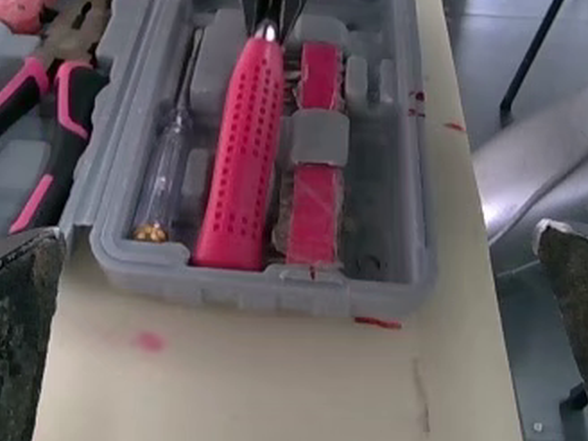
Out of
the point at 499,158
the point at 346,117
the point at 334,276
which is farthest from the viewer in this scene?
the point at 499,158

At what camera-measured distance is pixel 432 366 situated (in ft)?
0.787

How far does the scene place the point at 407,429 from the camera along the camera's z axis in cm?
22.7

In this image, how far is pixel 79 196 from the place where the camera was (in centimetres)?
24.5

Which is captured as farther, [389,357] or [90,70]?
[90,70]

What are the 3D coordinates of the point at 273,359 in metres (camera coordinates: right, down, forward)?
(-0.007, 0.045, 0.236)

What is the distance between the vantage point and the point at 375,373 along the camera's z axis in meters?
0.236

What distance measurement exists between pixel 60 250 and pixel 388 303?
0.144m

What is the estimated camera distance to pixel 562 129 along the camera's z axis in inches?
17.39

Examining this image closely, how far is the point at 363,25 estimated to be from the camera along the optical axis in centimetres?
33.4

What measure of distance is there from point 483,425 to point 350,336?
49mm

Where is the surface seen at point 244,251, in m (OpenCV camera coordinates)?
(-0.017, 0.010, 0.238)

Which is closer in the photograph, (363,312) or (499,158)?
(363,312)

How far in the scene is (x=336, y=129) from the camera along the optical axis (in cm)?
27.5

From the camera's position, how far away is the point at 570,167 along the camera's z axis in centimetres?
42.8

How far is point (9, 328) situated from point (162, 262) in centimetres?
15.6

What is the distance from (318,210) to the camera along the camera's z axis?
251 millimetres

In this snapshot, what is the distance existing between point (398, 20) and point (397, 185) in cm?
9.3

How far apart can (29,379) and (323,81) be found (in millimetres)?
224

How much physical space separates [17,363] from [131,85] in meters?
0.216

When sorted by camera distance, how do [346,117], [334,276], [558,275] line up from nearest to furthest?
[558,275], [334,276], [346,117]

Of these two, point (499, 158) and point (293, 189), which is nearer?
point (293, 189)

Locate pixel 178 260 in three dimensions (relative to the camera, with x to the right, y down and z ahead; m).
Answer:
(-0.039, 0.013, 0.235)
